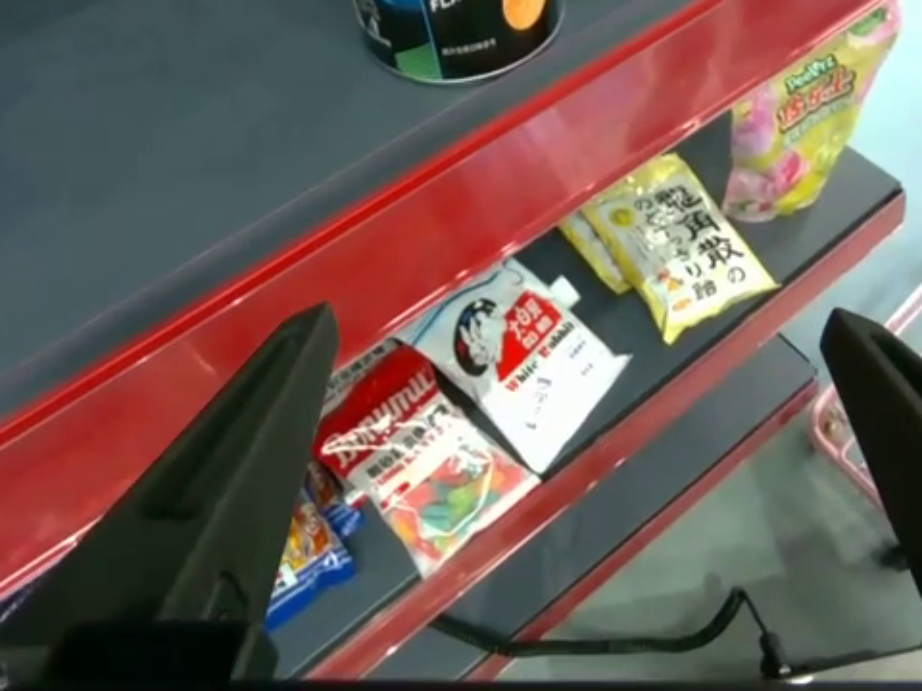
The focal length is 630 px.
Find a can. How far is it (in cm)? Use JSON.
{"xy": [446, 41], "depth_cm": 17.7}
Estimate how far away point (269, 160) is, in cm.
17.9
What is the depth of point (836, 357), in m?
0.119
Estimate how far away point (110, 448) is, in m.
0.169
